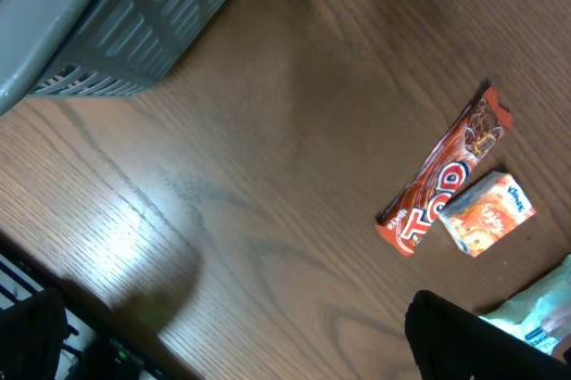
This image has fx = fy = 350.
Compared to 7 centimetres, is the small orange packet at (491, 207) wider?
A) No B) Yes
A) No
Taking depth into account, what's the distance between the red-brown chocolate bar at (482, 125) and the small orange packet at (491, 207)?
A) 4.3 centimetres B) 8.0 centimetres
B) 8.0 centimetres
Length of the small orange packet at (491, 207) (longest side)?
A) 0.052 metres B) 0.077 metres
B) 0.077 metres
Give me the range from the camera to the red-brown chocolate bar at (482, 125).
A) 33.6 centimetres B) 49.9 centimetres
A) 33.6 centimetres
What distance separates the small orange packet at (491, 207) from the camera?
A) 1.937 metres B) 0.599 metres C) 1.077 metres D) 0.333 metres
D) 0.333 metres
